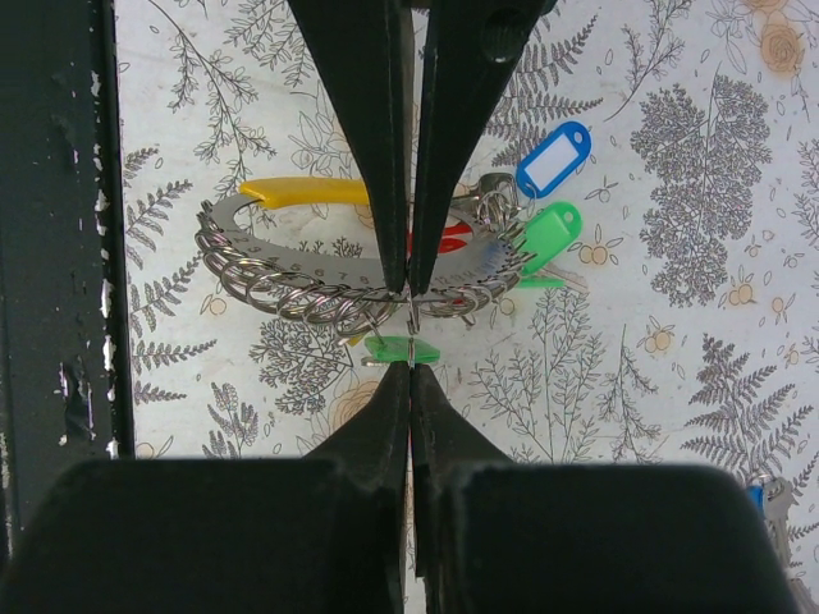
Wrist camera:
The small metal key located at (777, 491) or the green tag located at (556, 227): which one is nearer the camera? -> green tag
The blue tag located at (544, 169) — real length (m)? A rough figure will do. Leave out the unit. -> 0.05
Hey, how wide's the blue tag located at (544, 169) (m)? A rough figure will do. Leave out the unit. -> 0.02
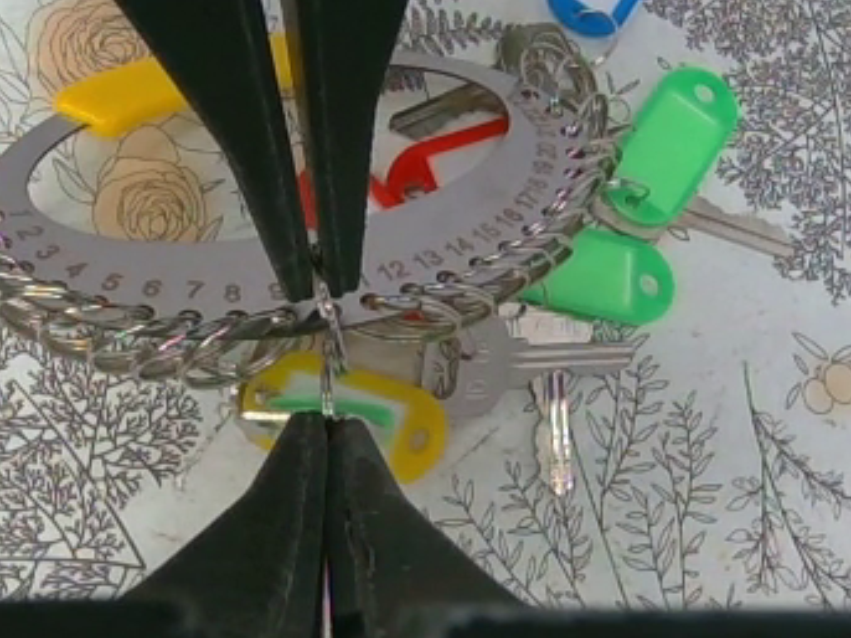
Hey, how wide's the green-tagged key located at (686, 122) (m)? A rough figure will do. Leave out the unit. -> 0.02
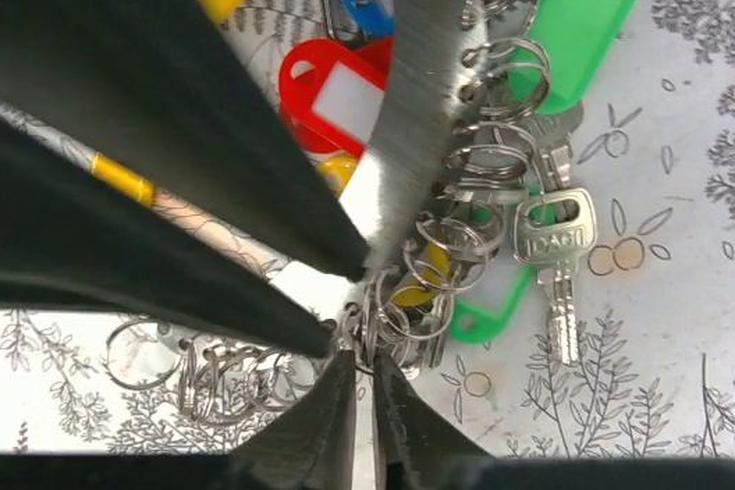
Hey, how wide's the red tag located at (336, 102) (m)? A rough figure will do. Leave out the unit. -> 0.03
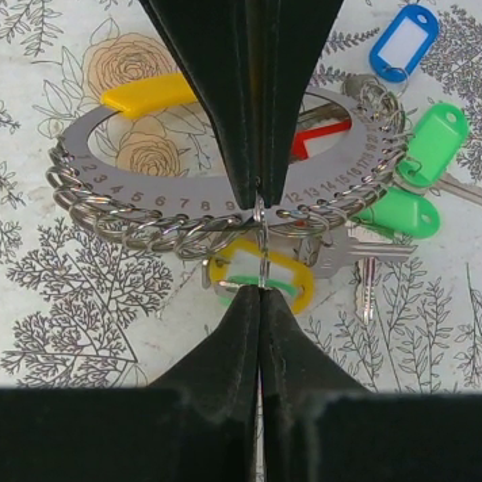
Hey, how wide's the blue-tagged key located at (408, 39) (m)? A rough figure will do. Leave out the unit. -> 0.02
